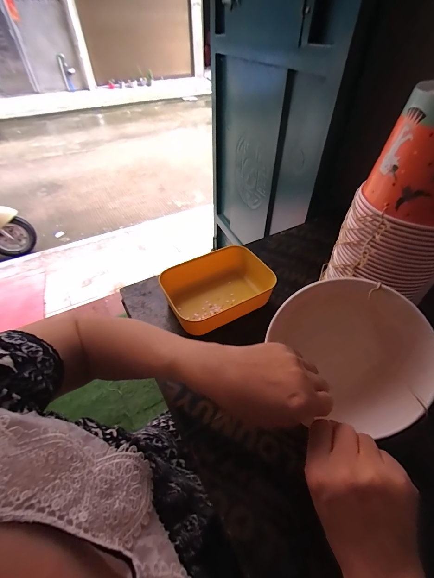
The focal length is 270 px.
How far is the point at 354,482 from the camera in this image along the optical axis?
0.693 feet

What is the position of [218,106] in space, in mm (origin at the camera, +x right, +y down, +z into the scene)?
(5, -743, 1096)

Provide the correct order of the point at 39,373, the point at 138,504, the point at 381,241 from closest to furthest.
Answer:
the point at 138,504
the point at 39,373
the point at 381,241

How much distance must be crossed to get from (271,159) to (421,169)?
62.2cm

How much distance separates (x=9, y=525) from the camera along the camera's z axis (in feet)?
0.53

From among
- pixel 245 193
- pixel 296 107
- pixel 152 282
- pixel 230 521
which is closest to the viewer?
pixel 230 521

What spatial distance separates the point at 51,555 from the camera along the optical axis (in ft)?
0.54

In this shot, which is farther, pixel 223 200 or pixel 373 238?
pixel 223 200

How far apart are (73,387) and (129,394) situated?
95.6 cm

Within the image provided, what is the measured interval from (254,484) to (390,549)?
0.14 m

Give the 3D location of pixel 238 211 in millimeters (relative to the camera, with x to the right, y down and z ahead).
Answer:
(112, -411, 1437)

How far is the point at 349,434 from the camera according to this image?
0.817ft

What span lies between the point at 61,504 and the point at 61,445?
39 mm

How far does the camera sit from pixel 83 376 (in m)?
0.33

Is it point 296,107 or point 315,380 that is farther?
point 296,107

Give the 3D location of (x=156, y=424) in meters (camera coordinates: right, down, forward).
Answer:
(-0.139, 0.315, 0.625)

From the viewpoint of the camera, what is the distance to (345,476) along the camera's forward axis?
0.707 feet

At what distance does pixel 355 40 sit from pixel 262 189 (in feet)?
1.58

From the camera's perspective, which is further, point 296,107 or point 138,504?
point 296,107

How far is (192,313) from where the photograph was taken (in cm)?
50.1

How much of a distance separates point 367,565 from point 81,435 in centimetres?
25.2

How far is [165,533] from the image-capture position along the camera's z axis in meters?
0.24

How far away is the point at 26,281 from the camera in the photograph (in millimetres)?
2319
